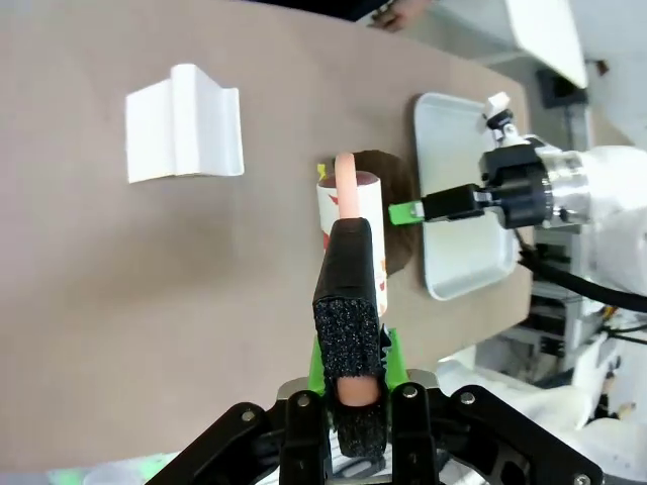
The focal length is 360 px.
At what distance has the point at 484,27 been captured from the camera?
2097 millimetres

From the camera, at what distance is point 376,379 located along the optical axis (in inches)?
4.42

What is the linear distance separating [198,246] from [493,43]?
2752mm

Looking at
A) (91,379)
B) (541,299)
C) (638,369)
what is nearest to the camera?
(91,379)

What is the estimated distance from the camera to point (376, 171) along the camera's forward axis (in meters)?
0.55

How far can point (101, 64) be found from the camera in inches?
12.61

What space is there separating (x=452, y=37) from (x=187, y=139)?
229.2 cm

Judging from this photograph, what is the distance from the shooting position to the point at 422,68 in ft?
1.93

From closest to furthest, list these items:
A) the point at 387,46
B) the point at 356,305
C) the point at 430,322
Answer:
the point at 356,305, the point at 387,46, the point at 430,322

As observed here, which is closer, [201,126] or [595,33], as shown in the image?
[201,126]

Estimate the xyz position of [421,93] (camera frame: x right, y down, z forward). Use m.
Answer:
(0.161, -0.299, 0.591)

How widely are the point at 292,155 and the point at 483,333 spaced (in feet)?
1.96

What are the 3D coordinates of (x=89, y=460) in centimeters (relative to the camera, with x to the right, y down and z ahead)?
(-32.3, 26.6, 36.0)

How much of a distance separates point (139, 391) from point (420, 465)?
1.410 ft

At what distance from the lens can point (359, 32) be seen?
0.51 meters

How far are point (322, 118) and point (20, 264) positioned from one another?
1.430 feet

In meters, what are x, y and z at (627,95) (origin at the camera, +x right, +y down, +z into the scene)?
(2.862, -1.601, 2.411)

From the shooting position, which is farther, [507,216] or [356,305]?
[507,216]

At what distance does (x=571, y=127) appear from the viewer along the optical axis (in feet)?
10.12

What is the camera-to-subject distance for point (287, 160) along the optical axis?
47.1 cm

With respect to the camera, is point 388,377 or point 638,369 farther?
point 638,369

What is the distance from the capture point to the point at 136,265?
15.04 inches

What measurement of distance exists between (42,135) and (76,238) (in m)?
0.13
